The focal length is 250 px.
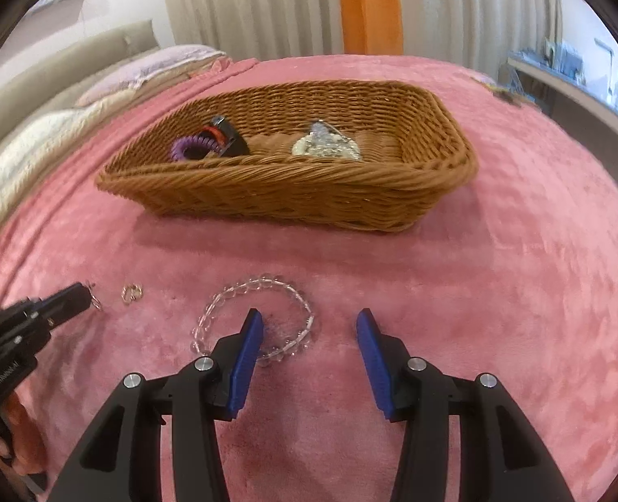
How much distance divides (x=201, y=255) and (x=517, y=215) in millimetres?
245

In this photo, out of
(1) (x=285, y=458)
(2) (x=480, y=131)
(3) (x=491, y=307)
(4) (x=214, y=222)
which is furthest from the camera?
(2) (x=480, y=131)

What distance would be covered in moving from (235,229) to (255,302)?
0.063 meters

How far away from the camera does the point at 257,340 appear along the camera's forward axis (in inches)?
4.09

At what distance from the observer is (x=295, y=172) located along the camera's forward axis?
0.107 m

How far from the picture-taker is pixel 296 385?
0.333 feet

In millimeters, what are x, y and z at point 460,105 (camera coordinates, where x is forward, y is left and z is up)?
(334, -271, 264)

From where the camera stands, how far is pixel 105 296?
0.482 feet

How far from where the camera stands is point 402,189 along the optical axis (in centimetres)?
10.0

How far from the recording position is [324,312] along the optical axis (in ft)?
0.409

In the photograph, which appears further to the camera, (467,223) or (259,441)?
(467,223)

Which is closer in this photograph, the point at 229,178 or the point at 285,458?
the point at 285,458

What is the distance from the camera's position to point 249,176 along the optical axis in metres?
0.113

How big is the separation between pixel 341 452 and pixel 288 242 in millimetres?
122

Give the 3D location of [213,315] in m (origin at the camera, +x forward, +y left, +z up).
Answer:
(0.129, 0.053, -0.036)

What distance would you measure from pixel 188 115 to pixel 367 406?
33.6 cm

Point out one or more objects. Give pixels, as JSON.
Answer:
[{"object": "wicker basket", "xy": [272, 187]}, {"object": "clear bead bracelet", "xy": [229, 293]}, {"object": "purple coiled band", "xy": [186, 148]}]

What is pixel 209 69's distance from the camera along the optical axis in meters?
0.914
